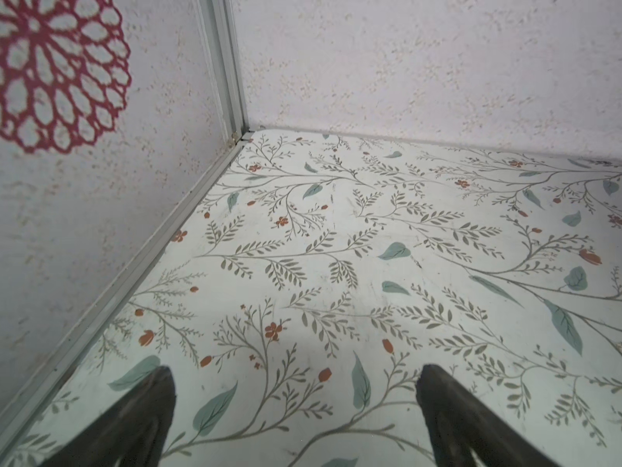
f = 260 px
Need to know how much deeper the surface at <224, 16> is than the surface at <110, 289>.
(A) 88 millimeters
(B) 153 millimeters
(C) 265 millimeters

(A) 88 millimeters

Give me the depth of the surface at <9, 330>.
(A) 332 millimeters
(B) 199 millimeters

(B) 199 millimeters

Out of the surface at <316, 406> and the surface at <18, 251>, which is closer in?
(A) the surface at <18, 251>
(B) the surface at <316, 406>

(B) the surface at <316, 406>

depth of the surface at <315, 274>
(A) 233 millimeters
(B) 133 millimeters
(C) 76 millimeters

(A) 233 millimeters

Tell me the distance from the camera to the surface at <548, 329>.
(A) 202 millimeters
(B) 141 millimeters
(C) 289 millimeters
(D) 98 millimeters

(A) 202 millimeters

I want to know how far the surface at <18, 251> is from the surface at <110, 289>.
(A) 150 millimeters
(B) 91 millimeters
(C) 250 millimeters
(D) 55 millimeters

(B) 91 millimeters

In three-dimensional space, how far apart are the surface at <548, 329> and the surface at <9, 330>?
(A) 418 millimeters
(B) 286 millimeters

(A) 418 millimeters

